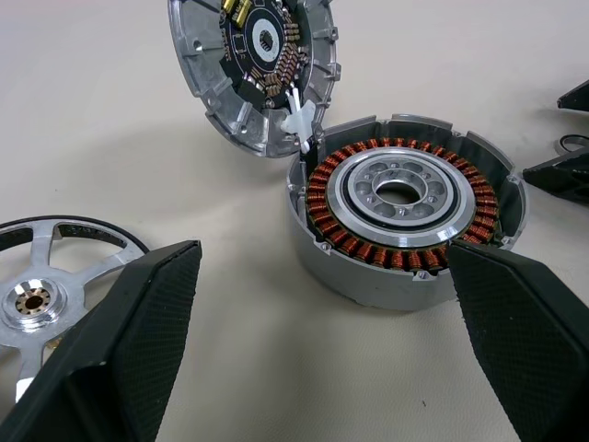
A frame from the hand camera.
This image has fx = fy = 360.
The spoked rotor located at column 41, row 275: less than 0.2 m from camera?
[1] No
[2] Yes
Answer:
2
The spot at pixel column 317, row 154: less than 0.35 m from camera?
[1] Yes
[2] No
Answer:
1
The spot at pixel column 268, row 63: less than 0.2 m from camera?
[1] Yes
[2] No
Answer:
1
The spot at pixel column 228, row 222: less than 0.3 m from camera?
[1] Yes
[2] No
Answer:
1
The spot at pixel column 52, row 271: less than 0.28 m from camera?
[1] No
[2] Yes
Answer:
2
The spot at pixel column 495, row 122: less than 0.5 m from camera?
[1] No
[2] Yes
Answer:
2
